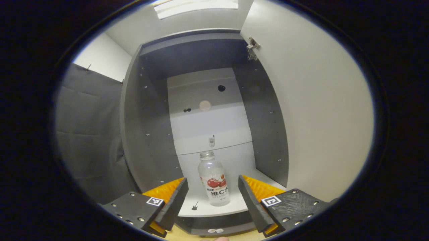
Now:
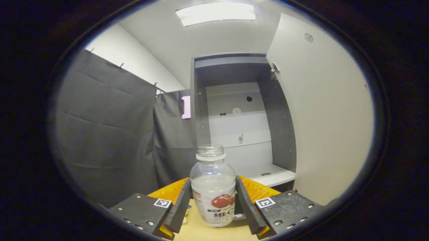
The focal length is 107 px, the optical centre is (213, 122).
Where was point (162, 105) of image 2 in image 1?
hidden
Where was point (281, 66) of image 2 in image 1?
[260, 39]
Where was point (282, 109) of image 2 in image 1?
[266, 100]
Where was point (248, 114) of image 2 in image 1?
[219, 108]
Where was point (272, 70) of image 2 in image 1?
[249, 46]
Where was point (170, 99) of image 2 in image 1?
hidden
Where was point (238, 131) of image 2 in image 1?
[208, 130]
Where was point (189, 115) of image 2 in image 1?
hidden
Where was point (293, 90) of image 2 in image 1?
[285, 71]
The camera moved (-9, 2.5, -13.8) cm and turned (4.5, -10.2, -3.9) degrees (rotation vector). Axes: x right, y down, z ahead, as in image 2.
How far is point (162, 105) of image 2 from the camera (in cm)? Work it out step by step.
Match in image 1: hidden, so can't triangulate
Estimated depth ≈ 116.2 cm
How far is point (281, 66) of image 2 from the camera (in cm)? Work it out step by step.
Match in image 1: (260, 39)
Lens distortion: too large to triangulate
Estimated depth ≈ 30.4 cm
